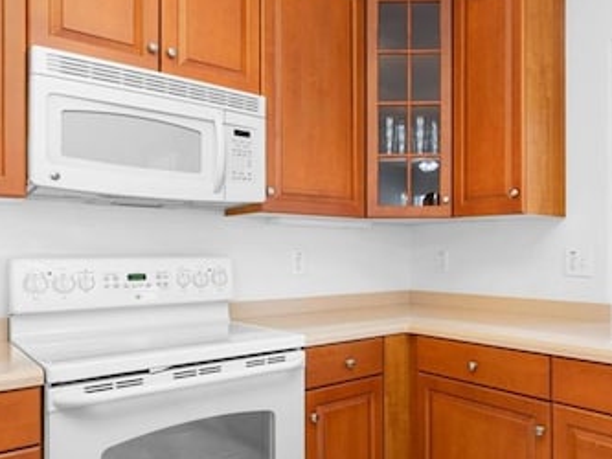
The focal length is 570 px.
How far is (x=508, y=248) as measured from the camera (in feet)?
7.92

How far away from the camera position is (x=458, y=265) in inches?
104

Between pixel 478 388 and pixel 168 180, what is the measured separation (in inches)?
48.7

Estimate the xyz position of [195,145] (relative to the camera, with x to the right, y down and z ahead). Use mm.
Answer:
(-350, -272, 1972)

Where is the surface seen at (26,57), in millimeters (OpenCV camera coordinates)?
(-760, -474, 1746)

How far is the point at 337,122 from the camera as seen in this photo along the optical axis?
2364 millimetres

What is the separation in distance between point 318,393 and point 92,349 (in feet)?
2.34

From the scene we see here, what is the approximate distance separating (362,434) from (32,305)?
116 cm

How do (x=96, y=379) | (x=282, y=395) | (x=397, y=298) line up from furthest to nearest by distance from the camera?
(x=397, y=298) > (x=282, y=395) > (x=96, y=379)

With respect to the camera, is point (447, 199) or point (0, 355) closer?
point (0, 355)

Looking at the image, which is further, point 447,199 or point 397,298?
point 397,298

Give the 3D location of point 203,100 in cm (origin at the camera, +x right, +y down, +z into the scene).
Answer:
(-33, -43, 199)

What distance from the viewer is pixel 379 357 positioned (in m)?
2.08

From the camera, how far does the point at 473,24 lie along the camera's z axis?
7.43ft

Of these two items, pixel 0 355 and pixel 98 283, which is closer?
pixel 0 355

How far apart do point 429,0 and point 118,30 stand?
1.25 m

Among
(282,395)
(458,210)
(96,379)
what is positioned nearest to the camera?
(96,379)

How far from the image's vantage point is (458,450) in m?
1.96

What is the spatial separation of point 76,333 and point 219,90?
0.92 meters

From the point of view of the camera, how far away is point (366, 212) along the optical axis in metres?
2.42

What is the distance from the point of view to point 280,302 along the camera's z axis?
250cm

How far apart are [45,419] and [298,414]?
0.72 meters

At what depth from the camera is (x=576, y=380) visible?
1577 mm
